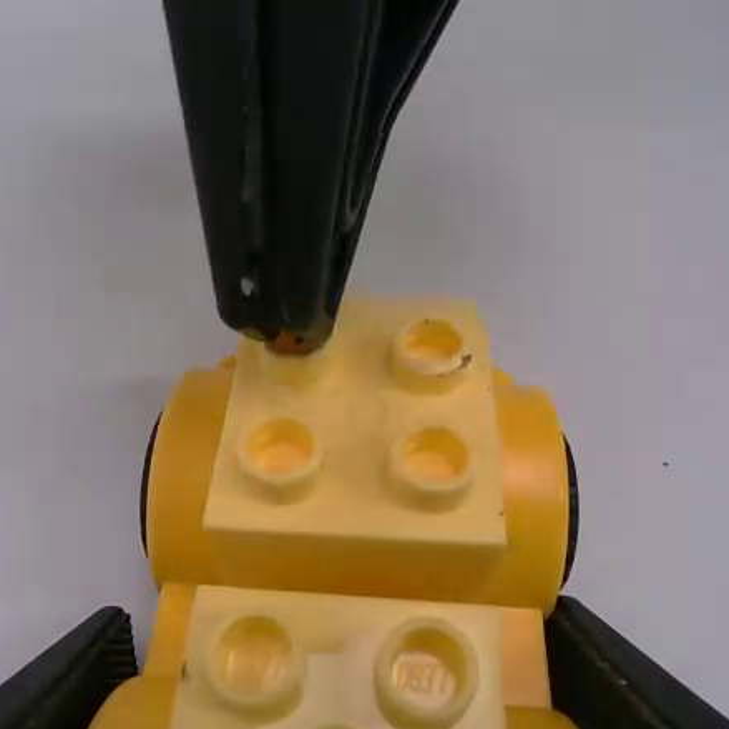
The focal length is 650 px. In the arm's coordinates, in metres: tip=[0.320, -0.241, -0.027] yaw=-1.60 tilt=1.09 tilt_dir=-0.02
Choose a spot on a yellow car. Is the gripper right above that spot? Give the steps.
Yellow car: pixel (352, 538)
Spot straight below the gripper: (334, 640)
Offset right in the image ≈ 0.002 m
Offset up in the image ≈ 0.001 m
Image right, in the arm's axes = (cos(yaw), sin(yaw)) = (cos(-1.60), sin(-1.60)) = (-0.029, -1.000)
Image up, in the arm's axes = (-sin(yaw), cos(yaw)) = (1.000, -0.029)
Move = offset right × image right + offset up × image up = 0.002 × (-0.029, -1.000) + 0.001 × (1.000, -0.029) = (0.001, -0.002) m
Target = tip + move = (0.320, -0.241) + (0.001, -0.002) = (0.321, -0.243) m
Distance to move = √(0.001² + (-0.002)²) = 0.002 m
Lined up (within 0.02 m)? 0.002 < 0.02, so yes
